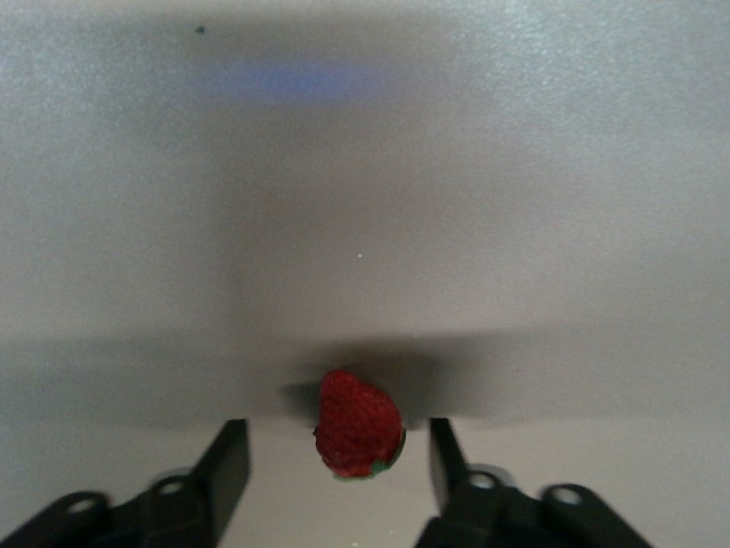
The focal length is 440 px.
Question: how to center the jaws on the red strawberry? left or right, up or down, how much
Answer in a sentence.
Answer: The sideways and vertical offset from the gripper's axis to the red strawberry is 0.8 cm to the right and 1.1 cm up.

